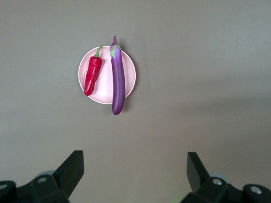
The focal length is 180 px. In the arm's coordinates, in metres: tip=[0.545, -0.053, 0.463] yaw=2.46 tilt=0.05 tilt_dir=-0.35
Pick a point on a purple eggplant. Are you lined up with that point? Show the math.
Purple eggplant: pixel (118, 78)
Where the gripper would land: (150, 99)
Offset right in the picture: about -0.094 m
Offset up in the picture: about 0.078 m
Picture right, in the arm's axes = (cos(yaw), sin(yaw)) = (cos(2.46), sin(2.46)) = (-0.777, 0.630)
Picture up, in the arm's axes = (-sin(yaw), cos(yaw)) = (-0.630, -0.777)
Move = offset right * picture right + offset up * picture up = -0.094 * (-0.777, 0.630) + 0.078 * (-0.630, -0.777) = (0.024, -0.120) m
Goal = tip + move = (0.545, -0.053) + (0.024, -0.120) = (0.569, -0.173) m
Length of the move = sqrt(0.024^2 + (-0.120)^2) = 0.122 m
Lined up (within 0.02 m)? 0.122 >= 0.02, so no
